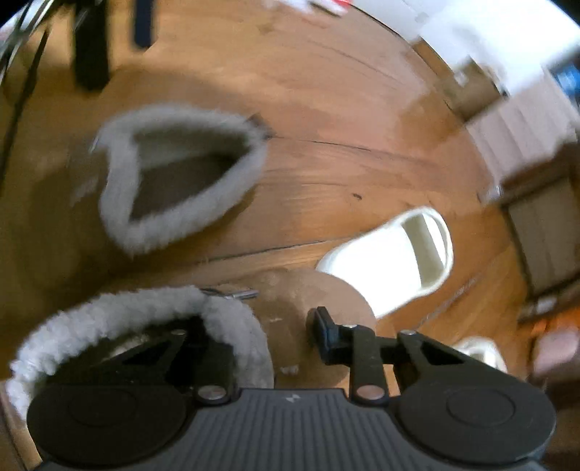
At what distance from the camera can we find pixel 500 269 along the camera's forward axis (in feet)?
2.14

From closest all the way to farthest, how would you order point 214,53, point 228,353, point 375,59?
1. point 228,353
2. point 214,53
3. point 375,59

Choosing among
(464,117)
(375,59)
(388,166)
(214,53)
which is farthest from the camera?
(464,117)

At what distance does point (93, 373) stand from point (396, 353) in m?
0.10

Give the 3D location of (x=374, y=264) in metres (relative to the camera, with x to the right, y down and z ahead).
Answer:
(0.089, 0.017, 0.289)

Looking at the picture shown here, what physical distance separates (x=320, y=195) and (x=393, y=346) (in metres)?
0.25

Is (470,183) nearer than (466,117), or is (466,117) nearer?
(470,183)

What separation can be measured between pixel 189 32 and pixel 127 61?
137 mm

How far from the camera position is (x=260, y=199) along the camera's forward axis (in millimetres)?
268

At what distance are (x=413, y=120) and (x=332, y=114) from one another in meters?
0.36

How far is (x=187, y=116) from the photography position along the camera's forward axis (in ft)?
0.56

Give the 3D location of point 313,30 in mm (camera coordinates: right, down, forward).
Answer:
(51, -563, 521)

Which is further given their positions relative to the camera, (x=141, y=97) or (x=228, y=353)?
(x=141, y=97)

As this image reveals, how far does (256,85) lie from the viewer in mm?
328

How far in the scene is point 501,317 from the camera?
55.7cm

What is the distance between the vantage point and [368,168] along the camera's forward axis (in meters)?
0.39

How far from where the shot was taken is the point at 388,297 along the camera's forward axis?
0.952 ft

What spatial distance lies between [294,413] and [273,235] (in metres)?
0.22

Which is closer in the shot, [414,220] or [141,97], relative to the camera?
[141,97]

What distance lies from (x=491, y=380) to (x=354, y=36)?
1.00 meters

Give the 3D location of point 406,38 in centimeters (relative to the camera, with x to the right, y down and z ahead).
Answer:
(76.0, -142.4, 127.5)

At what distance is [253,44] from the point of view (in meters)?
0.36

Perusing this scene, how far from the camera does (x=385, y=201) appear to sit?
1.268 ft
